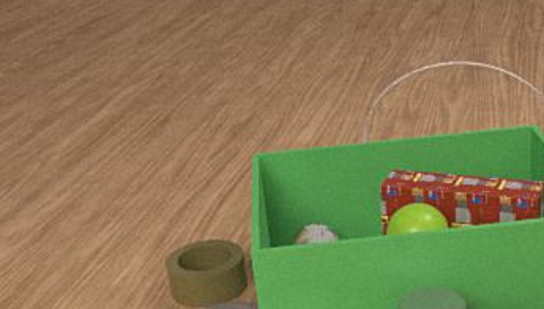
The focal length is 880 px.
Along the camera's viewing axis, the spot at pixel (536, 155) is one hundred nineteen centimetres out.
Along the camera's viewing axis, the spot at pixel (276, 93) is two hundred five centimetres out.
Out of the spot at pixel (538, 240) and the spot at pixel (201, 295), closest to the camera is the spot at pixel (538, 240).
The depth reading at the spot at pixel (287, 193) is one hundred twenty-four centimetres.
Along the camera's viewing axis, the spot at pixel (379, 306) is ninety-seven centimetres out.
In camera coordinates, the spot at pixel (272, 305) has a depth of ninety-seven centimetres.
